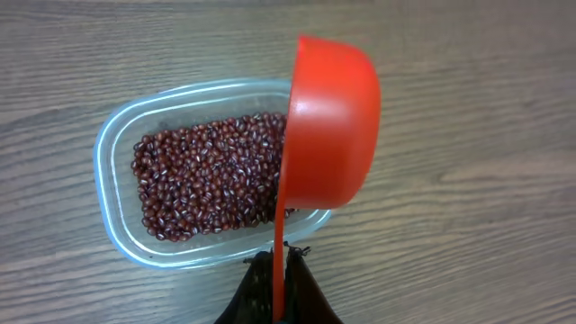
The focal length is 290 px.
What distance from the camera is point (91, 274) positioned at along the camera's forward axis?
239mm

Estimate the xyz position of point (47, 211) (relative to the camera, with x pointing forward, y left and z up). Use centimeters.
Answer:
(23.7, 19.5, -4.1)

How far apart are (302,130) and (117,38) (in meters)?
0.25

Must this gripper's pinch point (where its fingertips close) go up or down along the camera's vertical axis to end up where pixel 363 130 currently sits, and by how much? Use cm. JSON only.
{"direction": "up", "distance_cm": 4.5}

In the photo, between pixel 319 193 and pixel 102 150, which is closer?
pixel 319 193

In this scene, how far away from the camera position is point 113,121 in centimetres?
18.3

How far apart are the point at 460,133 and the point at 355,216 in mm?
155

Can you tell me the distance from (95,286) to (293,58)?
26.8 cm

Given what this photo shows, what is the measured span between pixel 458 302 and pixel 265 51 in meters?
0.33

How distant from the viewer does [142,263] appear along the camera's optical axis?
180mm

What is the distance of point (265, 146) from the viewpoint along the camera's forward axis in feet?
0.82

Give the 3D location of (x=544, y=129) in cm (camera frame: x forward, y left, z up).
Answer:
(34.4, -30.8, 3.8)

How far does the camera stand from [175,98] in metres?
0.20

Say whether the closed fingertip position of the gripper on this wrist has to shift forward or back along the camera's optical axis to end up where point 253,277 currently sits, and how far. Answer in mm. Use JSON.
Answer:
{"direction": "back", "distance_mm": 23}

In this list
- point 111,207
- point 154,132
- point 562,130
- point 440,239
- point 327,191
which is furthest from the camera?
point 562,130

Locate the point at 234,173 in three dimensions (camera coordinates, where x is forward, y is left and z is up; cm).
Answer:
(24.2, 4.2, -1.0)

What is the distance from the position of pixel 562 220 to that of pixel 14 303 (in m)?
0.55

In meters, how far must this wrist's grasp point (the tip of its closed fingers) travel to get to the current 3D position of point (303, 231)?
0.11

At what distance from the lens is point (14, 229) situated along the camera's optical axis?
23.1cm

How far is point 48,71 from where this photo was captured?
247mm

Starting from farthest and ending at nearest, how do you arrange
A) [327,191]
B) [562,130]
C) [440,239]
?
1. [562,130]
2. [440,239]
3. [327,191]

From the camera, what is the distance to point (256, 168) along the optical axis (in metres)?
0.25

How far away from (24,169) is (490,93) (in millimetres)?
469

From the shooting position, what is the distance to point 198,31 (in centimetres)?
27.5

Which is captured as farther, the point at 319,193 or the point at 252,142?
the point at 252,142

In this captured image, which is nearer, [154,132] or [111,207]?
[111,207]

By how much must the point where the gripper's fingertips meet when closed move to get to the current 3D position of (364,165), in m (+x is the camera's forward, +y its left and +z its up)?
(0.007, -0.028, 0.033)
